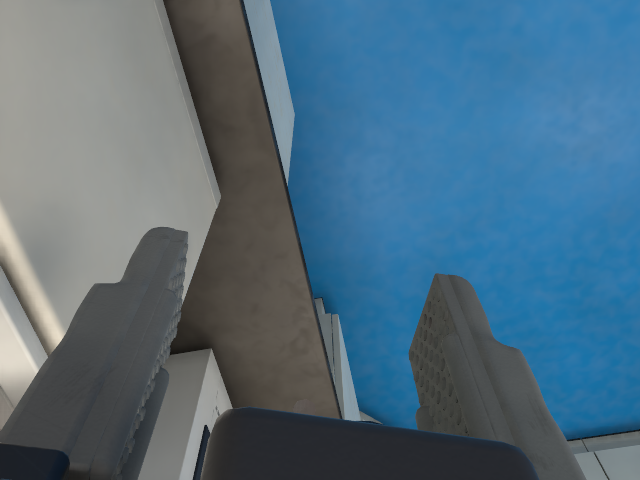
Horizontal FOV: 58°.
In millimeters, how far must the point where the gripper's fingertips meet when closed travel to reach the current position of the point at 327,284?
1535

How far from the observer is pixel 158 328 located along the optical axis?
11.2cm

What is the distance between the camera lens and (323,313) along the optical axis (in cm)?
167.5

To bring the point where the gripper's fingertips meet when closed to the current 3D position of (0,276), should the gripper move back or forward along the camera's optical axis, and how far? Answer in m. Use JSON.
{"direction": "forward", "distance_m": 0.098}

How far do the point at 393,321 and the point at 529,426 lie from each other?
1670 millimetres

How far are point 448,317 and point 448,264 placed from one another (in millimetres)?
1561

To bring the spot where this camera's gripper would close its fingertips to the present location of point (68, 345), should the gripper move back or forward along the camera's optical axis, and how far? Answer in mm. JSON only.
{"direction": "back", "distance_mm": 56}

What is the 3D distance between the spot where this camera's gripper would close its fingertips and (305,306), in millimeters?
608

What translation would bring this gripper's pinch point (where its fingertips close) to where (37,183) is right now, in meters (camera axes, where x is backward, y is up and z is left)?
(-0.127, 0.043, 0.135)

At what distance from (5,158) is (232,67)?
389 millimetres

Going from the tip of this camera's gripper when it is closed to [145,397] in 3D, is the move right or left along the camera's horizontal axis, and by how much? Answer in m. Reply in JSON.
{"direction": "left", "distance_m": 0.031}

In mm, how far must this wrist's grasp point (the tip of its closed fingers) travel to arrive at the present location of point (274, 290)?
596

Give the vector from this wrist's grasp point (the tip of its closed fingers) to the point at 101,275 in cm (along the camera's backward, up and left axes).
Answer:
(-17.7, -0.5, 12.2)

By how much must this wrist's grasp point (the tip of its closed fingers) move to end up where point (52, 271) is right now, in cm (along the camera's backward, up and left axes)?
(-12.6, 0.0, 12.7)

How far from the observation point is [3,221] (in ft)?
0.835

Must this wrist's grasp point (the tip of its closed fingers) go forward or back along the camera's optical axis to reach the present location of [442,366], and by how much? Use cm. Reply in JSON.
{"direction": "back", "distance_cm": 2.3}

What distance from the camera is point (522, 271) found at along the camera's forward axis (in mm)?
1675

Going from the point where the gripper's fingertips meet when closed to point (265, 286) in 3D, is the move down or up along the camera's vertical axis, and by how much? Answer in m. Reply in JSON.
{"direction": "down", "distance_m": 0.045}

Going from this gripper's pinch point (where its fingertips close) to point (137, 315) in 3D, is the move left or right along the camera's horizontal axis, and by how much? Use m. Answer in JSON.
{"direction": "left", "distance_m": 0.032}

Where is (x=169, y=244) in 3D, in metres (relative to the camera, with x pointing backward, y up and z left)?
(-0.140, -0.001, 0.036)
